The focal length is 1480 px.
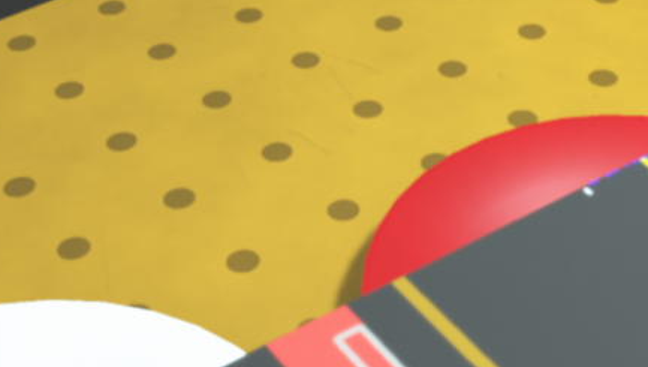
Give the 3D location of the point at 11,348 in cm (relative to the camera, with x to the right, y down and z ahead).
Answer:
(-11.6, 6.1, 55.8)

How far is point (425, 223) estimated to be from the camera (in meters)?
0.596

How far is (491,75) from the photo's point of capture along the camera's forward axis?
2.289ft

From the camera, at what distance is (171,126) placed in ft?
2.230

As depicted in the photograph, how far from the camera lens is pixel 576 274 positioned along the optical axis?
1.011ft

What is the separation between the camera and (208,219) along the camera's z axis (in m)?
0.629

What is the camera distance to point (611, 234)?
1.041 ft

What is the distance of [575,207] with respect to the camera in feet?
1.065

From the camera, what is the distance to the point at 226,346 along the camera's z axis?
547 millimetres

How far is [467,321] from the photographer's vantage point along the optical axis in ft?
0.983
